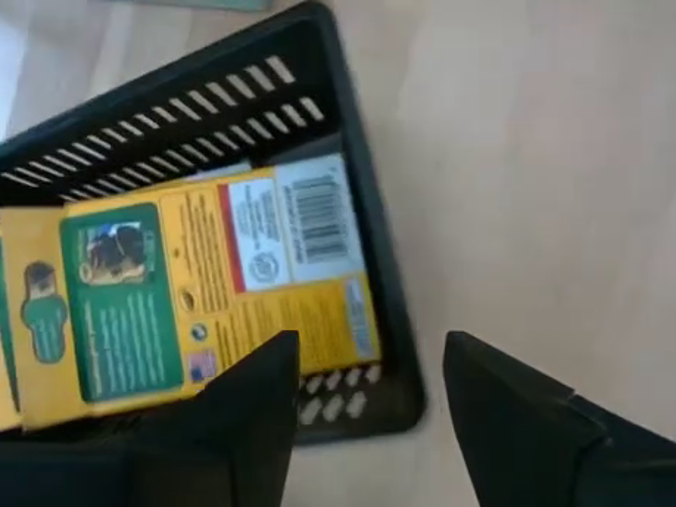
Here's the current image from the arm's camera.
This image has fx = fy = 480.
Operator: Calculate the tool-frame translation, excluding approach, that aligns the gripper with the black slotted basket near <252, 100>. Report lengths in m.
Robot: Move the gripper 0.034 metres left and 0.054 metres up.
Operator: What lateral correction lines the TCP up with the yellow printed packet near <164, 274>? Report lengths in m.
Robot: About 0.064 metres left, I think.
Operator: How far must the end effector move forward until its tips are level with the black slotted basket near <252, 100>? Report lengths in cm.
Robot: It's 6.4 centimetres.
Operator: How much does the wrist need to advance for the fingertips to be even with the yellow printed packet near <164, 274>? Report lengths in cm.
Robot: Close to 5.0 centimetres.
